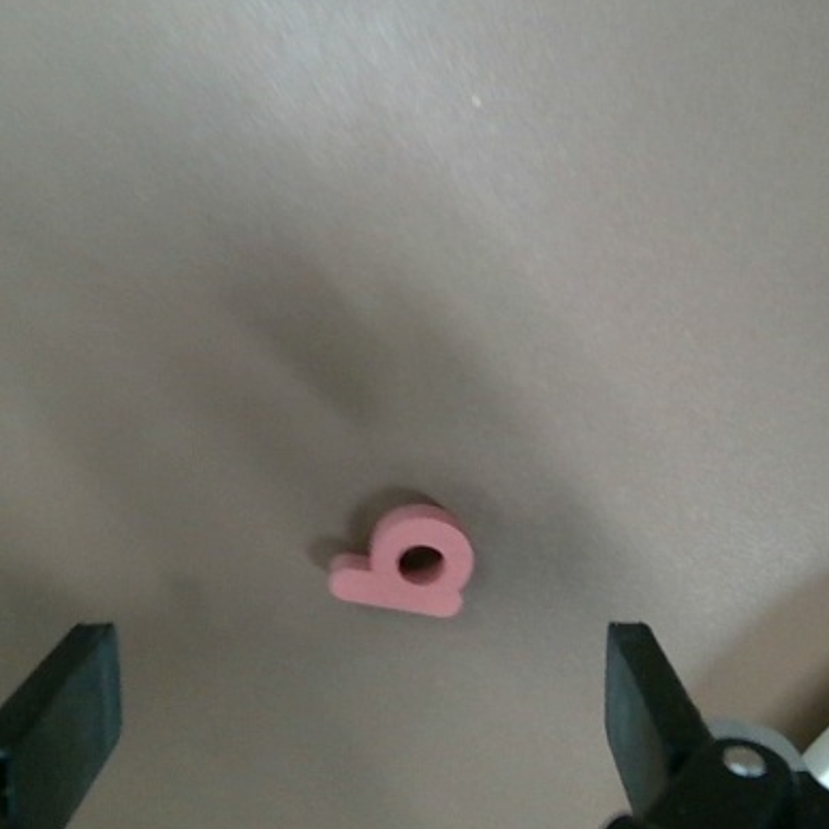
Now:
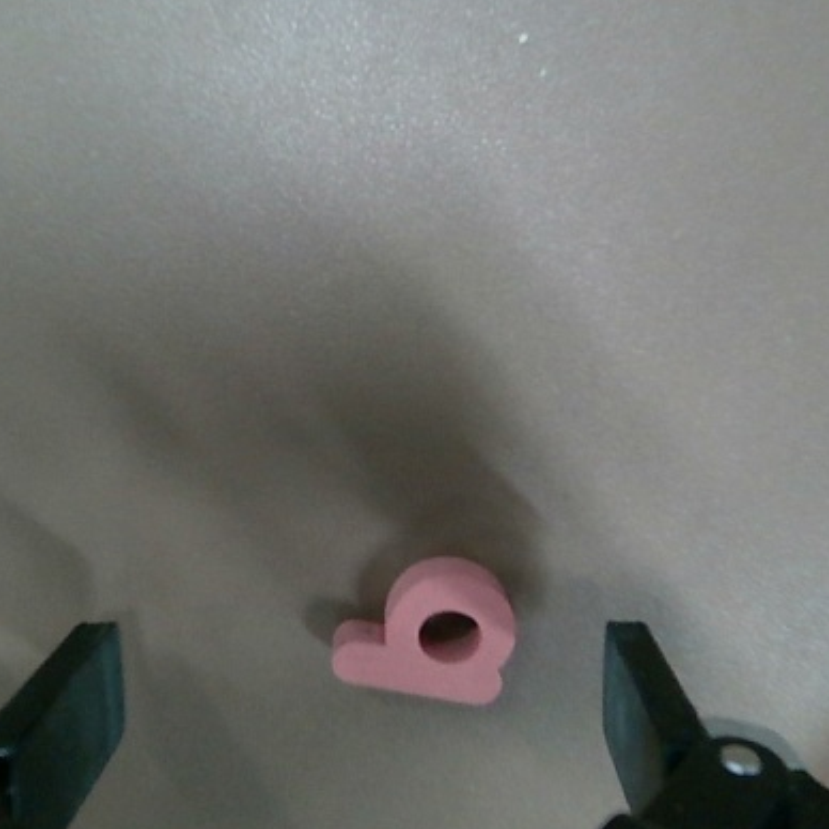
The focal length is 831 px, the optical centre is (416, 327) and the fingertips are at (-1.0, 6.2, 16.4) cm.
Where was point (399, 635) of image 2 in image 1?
[382, 564]
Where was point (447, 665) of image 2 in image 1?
[419, 586]
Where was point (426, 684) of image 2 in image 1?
[403, 601]
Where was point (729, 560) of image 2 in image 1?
[645, 504]
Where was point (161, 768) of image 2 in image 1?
[190, 669]
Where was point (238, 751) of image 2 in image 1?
[253, 653]
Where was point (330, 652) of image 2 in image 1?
[326, 576]
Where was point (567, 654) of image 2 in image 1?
[515, 579]
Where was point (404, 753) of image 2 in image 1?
[387, 654]
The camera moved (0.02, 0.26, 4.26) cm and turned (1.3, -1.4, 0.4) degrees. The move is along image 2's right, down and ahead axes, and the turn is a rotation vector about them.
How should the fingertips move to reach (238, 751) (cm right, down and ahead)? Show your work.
Match in image 1: (253, 653)
Lens distortion: small
Corrected for the turn = (253, 653) rotated by (-1.3, 1.4, -0.4) degrees = (275, 675)
Parallax in y = 675 - 751 = -76 px
Pixels from centre = 675 - 327 = 348 px
Depth = (focal length * move down - pixels from centre * move ahead) / parallax = (831 * 0.26 - 348 * 4.26) / (-76) = (216.06 - 1482.48) / (-76) = -1266.42 / (-76) = 16.7 cm
Right of the camera = (x - centre x) * depth / focal length = (238 - 416) * 16.7 / 831 = -3.6 cm
Down from the camera = (y - centre y) * depth / focal length = (751 - 327) * 16.7 / 831 = 8.5 cm
From the fingertips = (right, down, depth) - fingertips = (-3.6, 8.5, 16.7) - (-1.0, 6.2, 16.4) = (-2.6, 2.3, 0.3) cm
Between the fingers? no
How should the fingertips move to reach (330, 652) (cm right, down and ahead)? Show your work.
Match in image 1: (326, 576)
Lens distortion: small
Corrected for the turn = (326, 576) rotated by (-1.3, 1.4, -0.4) degrees = (348, 597)
Parallax in y = 597 - 652 = -55 px
Pixels from centre = 597 - 327 = 270 px
Depth = (focal length * move down - pixels from centre * move ahead) / parallax = (831 * 0.26 - 270 * 4.26) / (-55) = (216.06 - 1150.2) / (-55) = -934.14 / (-55) = 17.0 cm
Right of the camera = (x - centre x) * depth / focal length = (330 - 416) * 17.0 / 831 = -1.8 cm
Down from the camera = (y - centre y) * depth / focal length = (652 - 327) * 17.0 / 831 = 6.6 cm
From the fingertips = (right, down, depth) - fingertips = (-1.8, 6.6, 17.0) - (-1.0, 6.2, 16.4) = (-0.8, 0.4, 0.6) cm
Between the fingers? maybe
